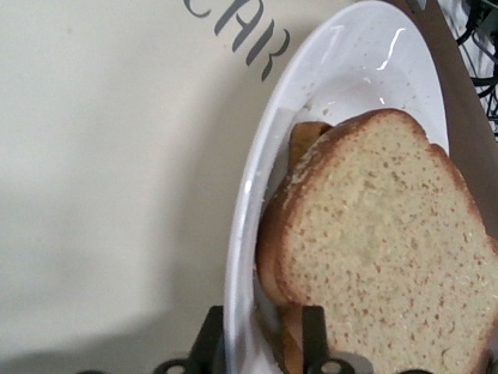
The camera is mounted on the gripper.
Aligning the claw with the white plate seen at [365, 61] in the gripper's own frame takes 4.4 cm right and 10.3 cm up.
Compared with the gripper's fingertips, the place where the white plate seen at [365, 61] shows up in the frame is higher.
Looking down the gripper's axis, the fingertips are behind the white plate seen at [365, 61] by 6.8 cm.
